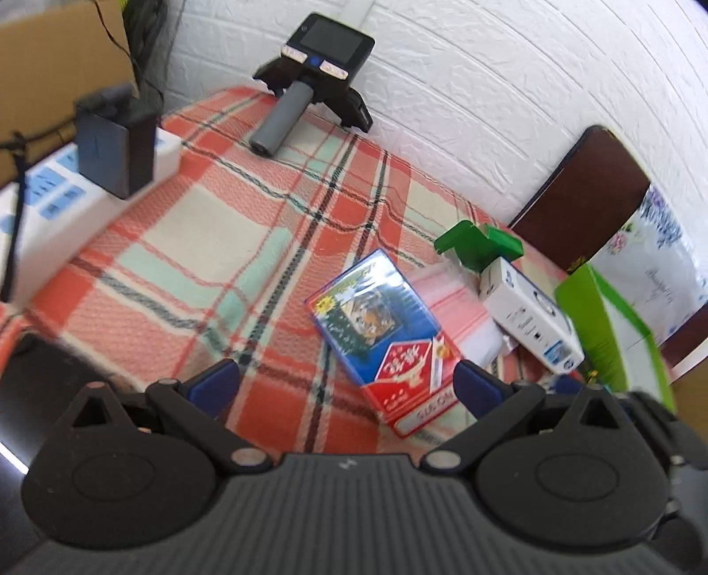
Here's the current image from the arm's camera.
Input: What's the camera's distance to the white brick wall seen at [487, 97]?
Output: 15.2 in from the camera.
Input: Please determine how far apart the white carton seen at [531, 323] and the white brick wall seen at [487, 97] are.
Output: Straight line: 13.1 in.
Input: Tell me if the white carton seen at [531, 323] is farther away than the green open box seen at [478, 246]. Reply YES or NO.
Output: NO.
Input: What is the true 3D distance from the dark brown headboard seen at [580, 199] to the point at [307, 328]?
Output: The distance is about 19.6 in.
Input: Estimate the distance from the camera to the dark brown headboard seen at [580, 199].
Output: Somewhere near 17.0 in.
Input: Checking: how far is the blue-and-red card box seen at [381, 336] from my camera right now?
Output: It's 7.3 in away.
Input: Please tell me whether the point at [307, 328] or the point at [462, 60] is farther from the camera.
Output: That would be the point at [462, 60].
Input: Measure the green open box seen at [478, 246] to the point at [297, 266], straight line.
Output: I'd say 6.8 in.
